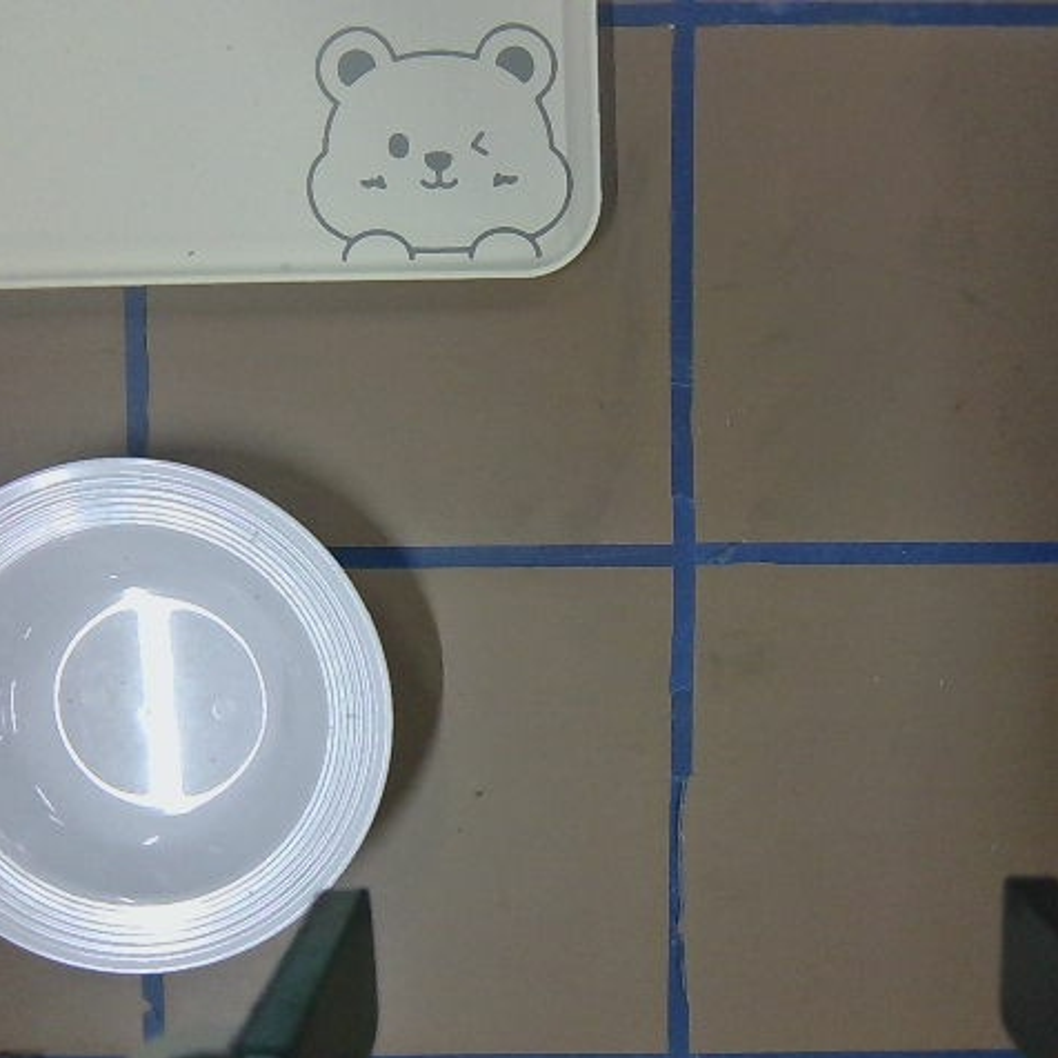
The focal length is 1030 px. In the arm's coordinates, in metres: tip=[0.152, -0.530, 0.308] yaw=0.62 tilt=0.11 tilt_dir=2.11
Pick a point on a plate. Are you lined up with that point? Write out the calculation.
Plate: pixel (143, 701)
Going straight down, the gripper lands at: (627, 661)
Gap right in the image ~ -0.221 m
Gap up in the image ~ -0.013 m
Image right, in the arm's axes = (cos(yaw), sin(yaw)) = (cos(0.62), sin(0.62)) = (0.814, 0.581)
Image up, in the arm's axes = (-sin(yaw), cos(yaw)) = (-0.581, 0.814)
Move = gap right * image right + gap up * image up = -0.221 * (0.814, 0.581) + (-0.013) * (-0.581, 0.814) = (-0.172, -0.139) m
New position = tip + move = (0.152, -0.530) + (-0.172, -0.139) = (-0.020, -0.669) m
Length of the move = sqrt((-0.172)**2 + (-0.139)**2) = 0.221 m
Lined up (within 0.02 m)? 0.221 >= 0.02, so no
